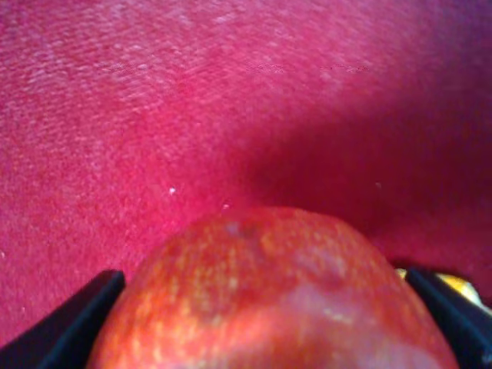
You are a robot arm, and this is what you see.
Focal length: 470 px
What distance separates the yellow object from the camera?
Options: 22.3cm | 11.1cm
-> 22.3cm
